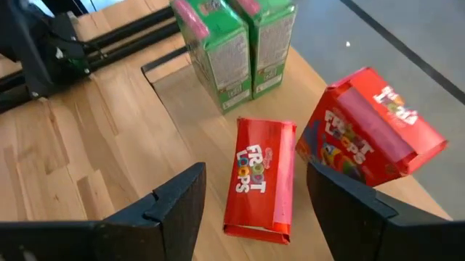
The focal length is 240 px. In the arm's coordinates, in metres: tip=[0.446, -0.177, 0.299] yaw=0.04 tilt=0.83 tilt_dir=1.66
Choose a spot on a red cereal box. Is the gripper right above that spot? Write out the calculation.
Red cereal box: pixel (259, 205)
Where the gripper would land: (258, 185)
Error right in the picture ≈ 0.000 m
Error up in the picture ≈ -0.011 m
Picture right, in the arm's axes = (cos(yaw), sin(yaw)) = (cos(0.04), sin(0.04)) = (0.999, 0.040)
Picture up, in the arm's axes = (-sin(yaw), cos(yaw)) = (-0.040, 0.999)
Move = error right · picture right + error up · picture up = 0.000 · (0.999, 0.040) + (-0.011) · (-0.040, 0.999) = (0.000, -0.011) m
Target = tip + move = (0.446, -0.177) + (0.000, -0.011) = (0.446, -0.188) m
Distance to move = √(0.000² + (-0.011)²) = 0.011 m
Lined up (within 0.02 m)? 0.011 < 0.02, so yes
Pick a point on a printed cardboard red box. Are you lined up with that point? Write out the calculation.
Printed cardboard red box: pixel (368, 136)
Where the gripper would land: (258, 185)
Error right in the picture ≈ 0.073 m
Error up in the picture ≈ 0.033 m
Picture right, in the arm's axes = (cos(yaw), sin(yaw)) = (cos(0.04), sin(0.04)) = (0.999, 0.040)
Picture up, in the arm's axes = (-sin(yaw), cos(yaw)) = (-0.040, 0.999)
Move = error right · picture right + error up · picture up = 0.073 · (0.999, 0.040) + 0.033 · (-0.040, 0.999) = (0.072, 0.036) m
Target = tip + move = (0.446, -0.177) + (0.072, 0.036) = (0.518, -0.141) m
Distance to move = √(0.072² + 0.036²) = 0.080 m
Lined up (within 0.02 m)? 0.080 ≥ 0.02, so no
